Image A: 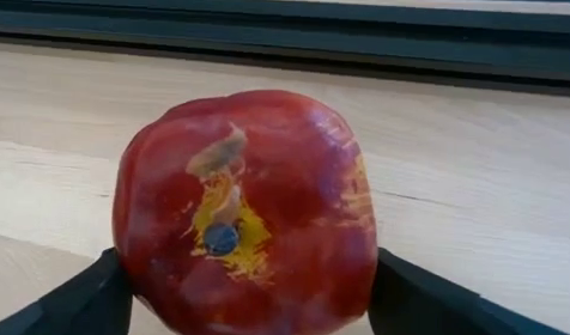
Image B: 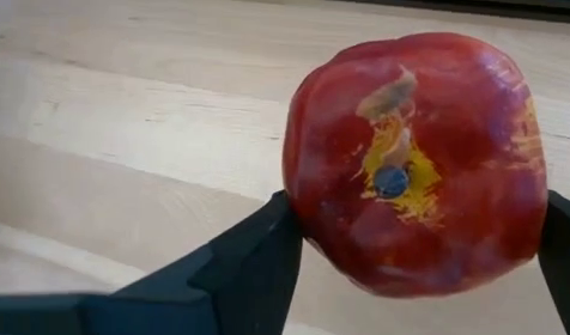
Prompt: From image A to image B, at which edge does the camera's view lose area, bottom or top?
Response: Top.

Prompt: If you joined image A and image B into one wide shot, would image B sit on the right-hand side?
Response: No.

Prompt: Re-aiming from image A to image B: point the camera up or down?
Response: Down.

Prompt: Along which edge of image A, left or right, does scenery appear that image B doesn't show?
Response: Right.

